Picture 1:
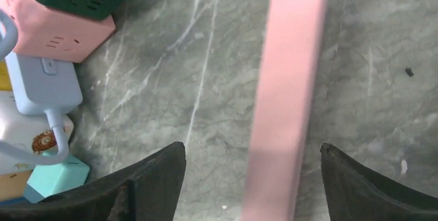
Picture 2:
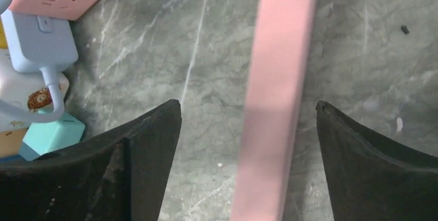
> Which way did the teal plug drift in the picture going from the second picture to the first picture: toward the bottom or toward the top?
Toward the bottom
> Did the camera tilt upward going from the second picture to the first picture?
Yes
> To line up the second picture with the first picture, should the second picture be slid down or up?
Down
